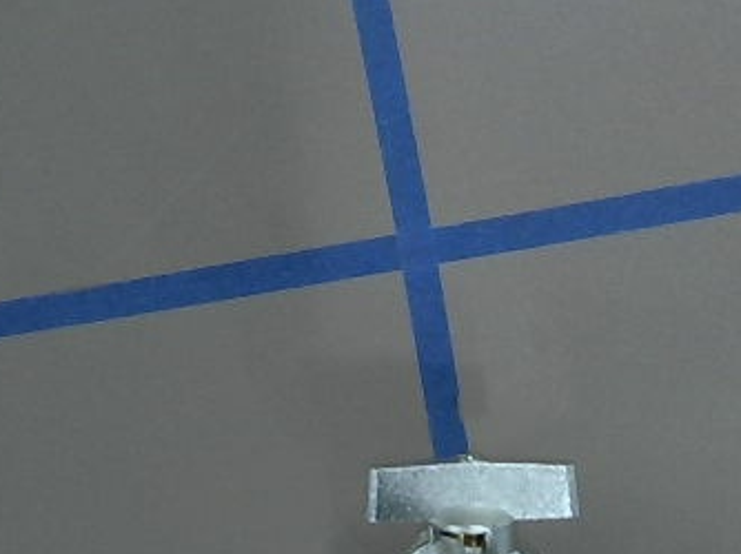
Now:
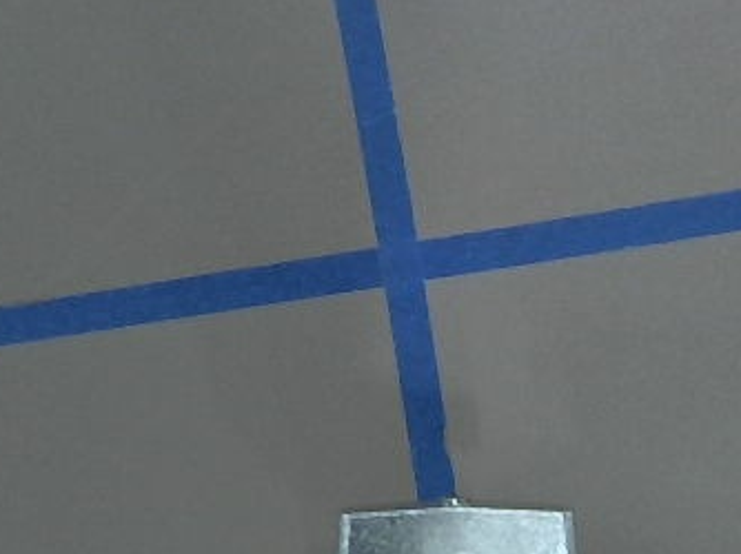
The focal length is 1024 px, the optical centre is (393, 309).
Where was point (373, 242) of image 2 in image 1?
[392, 230]
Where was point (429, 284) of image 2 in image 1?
[443, 267]
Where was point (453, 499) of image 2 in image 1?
[468, 456]
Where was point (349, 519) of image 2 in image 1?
[376, 473]
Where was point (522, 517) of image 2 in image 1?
[530, 470]
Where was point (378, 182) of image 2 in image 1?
[395, 176]
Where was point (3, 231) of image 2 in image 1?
[55, 224]
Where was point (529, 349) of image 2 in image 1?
[533, 324]
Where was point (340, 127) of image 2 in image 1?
[360, 126]
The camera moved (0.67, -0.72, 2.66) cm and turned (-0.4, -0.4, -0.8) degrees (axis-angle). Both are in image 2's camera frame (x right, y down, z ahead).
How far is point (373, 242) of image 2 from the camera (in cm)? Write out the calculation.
In image 1: (392, 230)
Lens distortion: small
Without the rotation = (392, 230) rotated by (0.4, 0.4, 0.8) degrees = (400, 223)
Disparity in x = 400 − 373 = 27 px
Pixels from centre = 400 − 393 = 7 px
Depth = (focal length × move right − pixels from centre × move ahead) ÷ disparity = (1024 × 0.67 − 7 × 2.66) ÷ 27 = (686.08 − 18.62) ÷ 27 = 667.46 ÷ 27 = 24.7 cm
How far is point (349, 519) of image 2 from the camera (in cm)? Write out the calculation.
In image 1: (376, 473)
Lens distortion: small
Without the rotation = (376, 473) rotated by (0.4, 0.4, 0.8) degrees = (381, 465)
Disparity in y = 465 − 519 = -54 px
Pixels from centre = 465 − 309 = 156 px
Depth = (focal length × move down − pixels from centre × move ahead) ÷ disparity = (1024 × (-0.72) − 156 × 2.66) ÷ (-54) = (-737.28 − 414.96) ÷ (-54) = -1152.24 ÷ (-54) = 21.3 cm
